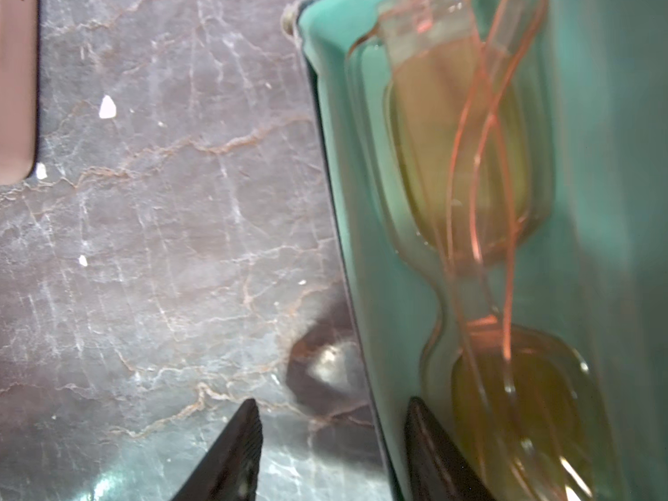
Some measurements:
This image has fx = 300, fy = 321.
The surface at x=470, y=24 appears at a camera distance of 8.3 cm.
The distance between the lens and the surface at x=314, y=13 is 9.0 cm.
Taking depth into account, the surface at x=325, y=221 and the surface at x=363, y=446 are 7.4 cm apart.
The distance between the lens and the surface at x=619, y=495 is 8.4 cm.
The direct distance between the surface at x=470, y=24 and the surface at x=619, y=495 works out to 12.8 cm.
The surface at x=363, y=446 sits 10.5 cm from the camera.
